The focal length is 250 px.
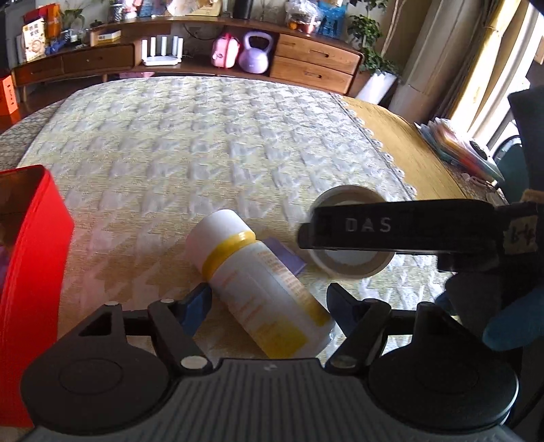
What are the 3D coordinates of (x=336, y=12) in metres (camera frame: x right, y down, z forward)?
(0.439, -1.405, 1.188)

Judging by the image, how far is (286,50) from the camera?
1196 mm

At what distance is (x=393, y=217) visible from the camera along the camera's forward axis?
85mm

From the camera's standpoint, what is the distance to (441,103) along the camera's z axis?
4.099 feet

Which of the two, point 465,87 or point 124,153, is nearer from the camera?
point 124,153

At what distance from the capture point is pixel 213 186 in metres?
0.237

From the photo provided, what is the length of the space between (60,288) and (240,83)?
42.3 cm

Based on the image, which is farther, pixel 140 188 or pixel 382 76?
pixel 382 76

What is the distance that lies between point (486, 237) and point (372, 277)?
15.4 centimetres

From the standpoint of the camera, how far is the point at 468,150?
407 mm

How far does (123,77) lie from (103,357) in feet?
6.444

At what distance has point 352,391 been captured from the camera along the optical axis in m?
0.048

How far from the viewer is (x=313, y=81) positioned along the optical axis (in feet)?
4.428

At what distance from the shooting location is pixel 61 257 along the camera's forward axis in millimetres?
146

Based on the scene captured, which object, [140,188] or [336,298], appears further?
[140,188]

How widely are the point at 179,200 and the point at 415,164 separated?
1.212 feet

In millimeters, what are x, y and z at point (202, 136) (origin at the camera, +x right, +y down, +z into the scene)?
(-79, -107, 283)
